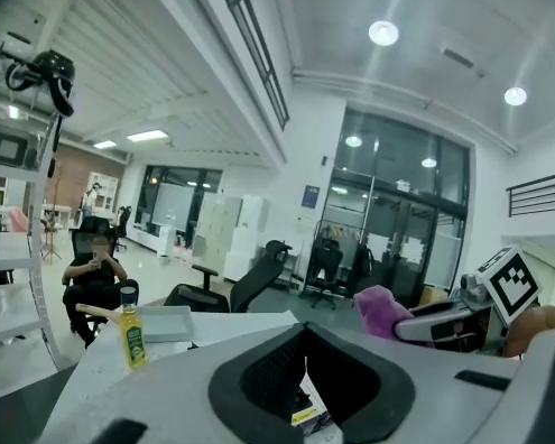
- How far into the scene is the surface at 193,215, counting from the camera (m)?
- About 4.34 m.
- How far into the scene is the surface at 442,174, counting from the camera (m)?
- About 2.97 m.
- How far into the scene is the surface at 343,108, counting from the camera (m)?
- About 3.47 m.
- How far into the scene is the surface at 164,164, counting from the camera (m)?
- About 4.59 m.
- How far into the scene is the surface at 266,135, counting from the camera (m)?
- About 2.57 m.
